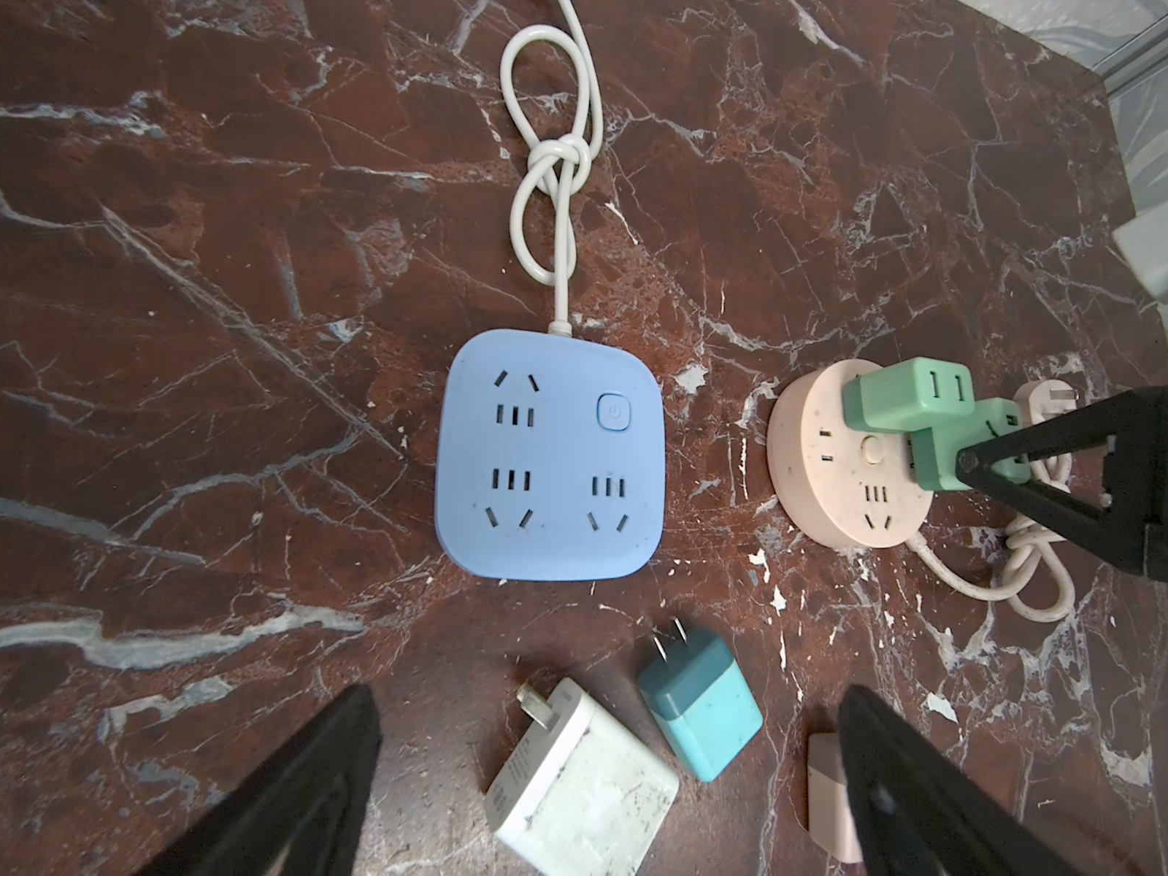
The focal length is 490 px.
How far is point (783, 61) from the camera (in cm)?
35.4
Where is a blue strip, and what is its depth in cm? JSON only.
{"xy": [552, 455], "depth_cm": 20.7}
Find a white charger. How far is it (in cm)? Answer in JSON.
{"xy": [581, 780], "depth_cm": 18.8}
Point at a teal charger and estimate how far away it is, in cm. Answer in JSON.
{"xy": [704, 712], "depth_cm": 21.6}
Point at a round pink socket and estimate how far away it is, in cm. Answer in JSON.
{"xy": [825, 470], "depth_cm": 26.2}
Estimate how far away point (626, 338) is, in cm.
26.6
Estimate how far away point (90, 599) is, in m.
0.170
